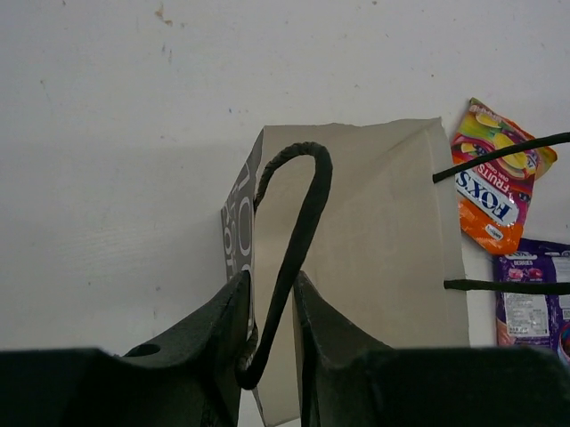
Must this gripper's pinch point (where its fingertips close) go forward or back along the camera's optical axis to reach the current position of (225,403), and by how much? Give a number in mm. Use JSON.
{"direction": "back", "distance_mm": 51}

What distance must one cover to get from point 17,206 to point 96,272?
93 millimetres

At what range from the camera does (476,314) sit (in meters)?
0.414

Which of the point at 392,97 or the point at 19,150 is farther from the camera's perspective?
the point at 392,97

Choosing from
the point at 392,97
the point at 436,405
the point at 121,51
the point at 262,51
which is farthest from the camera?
the point at 392,97

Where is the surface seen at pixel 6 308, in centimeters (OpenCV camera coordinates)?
(-24.9, 8.1, 30.1)

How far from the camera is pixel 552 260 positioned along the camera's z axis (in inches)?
16.43

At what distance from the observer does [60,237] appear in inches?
12.55

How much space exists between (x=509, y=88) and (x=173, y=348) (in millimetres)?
568

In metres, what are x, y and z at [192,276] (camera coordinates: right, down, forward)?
(-0.097, 0.059, 0.342)

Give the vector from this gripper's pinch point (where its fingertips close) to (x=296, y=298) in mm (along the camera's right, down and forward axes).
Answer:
(10, 6, -18)

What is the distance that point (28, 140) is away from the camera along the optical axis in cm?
32.5

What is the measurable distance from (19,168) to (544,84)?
2.185 ft

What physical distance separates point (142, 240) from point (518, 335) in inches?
16.89

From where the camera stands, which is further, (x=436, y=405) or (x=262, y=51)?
(x=262, y=51)

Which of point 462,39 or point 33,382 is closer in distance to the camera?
point 33,382

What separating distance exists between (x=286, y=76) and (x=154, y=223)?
0.725 feet

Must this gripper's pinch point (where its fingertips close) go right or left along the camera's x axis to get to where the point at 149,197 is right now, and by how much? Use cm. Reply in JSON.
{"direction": "left", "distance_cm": 13.2}

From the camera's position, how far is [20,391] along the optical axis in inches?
1.23

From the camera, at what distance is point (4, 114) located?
324 millimetres

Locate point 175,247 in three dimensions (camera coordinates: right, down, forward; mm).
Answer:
(-114, 31, 342)

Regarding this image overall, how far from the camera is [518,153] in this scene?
16.53 inches

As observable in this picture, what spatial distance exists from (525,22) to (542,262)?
0.361 m

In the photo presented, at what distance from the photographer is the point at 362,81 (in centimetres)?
42.6

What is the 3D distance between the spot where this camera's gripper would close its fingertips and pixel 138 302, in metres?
0.231

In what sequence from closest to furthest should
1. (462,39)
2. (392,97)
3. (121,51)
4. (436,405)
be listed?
(436,405) → (121,51) → (392,97) → (462,39)

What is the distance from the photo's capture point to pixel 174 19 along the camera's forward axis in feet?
1.243
